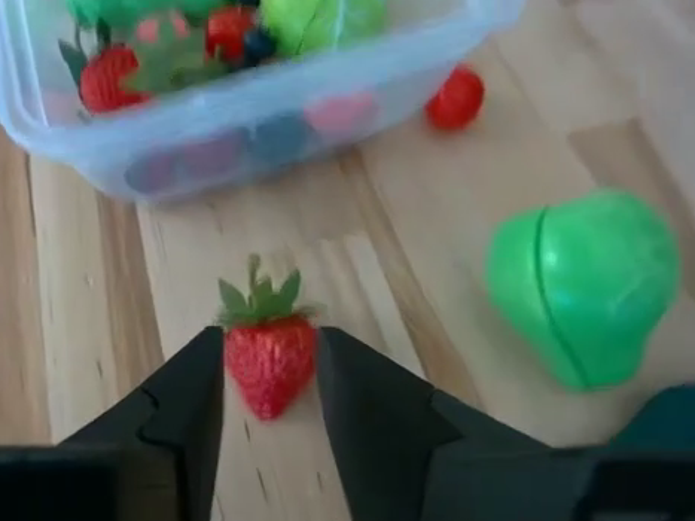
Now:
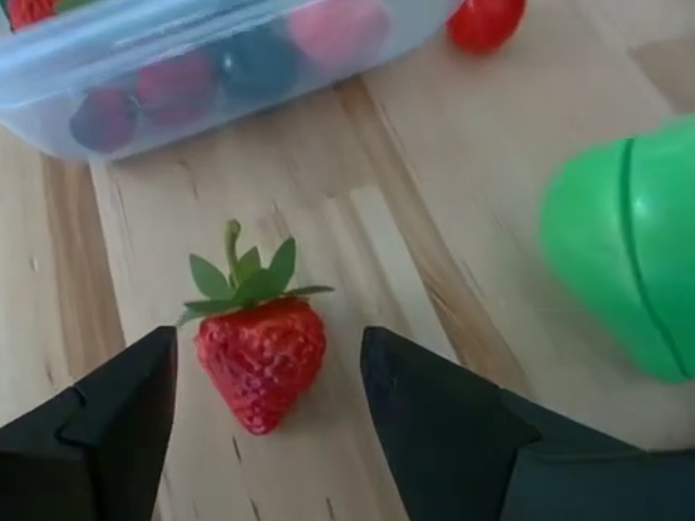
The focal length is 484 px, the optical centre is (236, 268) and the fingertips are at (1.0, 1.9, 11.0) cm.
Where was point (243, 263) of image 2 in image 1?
[260, 288]
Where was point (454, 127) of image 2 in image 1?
[428, 188]
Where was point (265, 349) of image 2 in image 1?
[275, 352]
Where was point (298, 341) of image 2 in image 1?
[299, 348]
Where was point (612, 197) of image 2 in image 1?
[530, 250]
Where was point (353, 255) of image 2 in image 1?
[344, 285]
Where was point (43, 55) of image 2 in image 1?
[121, 131]
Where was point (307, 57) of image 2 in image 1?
[314, 131]
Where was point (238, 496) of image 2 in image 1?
[248, 467]
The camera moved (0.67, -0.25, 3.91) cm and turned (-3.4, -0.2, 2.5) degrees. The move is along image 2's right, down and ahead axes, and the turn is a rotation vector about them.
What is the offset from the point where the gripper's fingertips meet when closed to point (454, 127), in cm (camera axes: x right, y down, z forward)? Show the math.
In image 1: (428, 188)
Lens distortion: small
With the camera's turn undone = (428, 188) rotated by (3.4, 0.2, -2.5) degrees = (428, 150)
Shift in x = 428 − 454 = -26 px
Pixels from centre = 428 − 236 = 192 px
Depth = (focal length × move right − pixels from centre × move ahead) / shift = (484 × 0.67 − 192 × 3.91) / (-26) = (324.28 − 750.72) / (-26) = -426.44 / (-26) = 16.4 cm
Right of the camera = (x − centre x) × depth / focal length = (454 − 236) × 16.4 / 484 = 7.4 cm
Down from the camera = (y − centre y) × depth / focal length = (127 − 268) × 16.4 / 484 = -4.8 cm
Offset = (right, down, depth) − fingertips = (7.4, -4.8, 16.4) − (1.0, 1.9, 11.0) = (6.4, -6.7, 5.4) cm
Between the fingers? no
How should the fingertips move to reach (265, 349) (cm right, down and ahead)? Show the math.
In image 1: (275, 352)
Lens distortion: small
With the camera's turn undone = (275, 352) rotated by (3.4, 0.2, -2.5) degrees = (279, 321)
Shift in y = 321 − 349 = -28 px
Pixels from centre = 321 − 268 = 53 px
Depth = (focal length × move down − pixels from centre × move ahead) / shift = (484 × (-0.25) − 53 × 3.91) / (-28) = (-121 − 207.23) / (-28) = -328.23 / (-28) = 11.7 cm
Right of the camera = (x − centre x) × depth / focal length = (265 − 236) × 11.7 / 484 = 0.7 cm
Down from the camera = (y − centre y) × depth / focal length = (349 − 268) × 11.7 / 484 = 2.0 cm
Offset = (right, down, depth) − fingertips = (0.7, 2.0, 11.7) − (1.0, 1.9, 11.0) = (-0.3, 0.1, 0.7) cm
Between the fingers? maybe
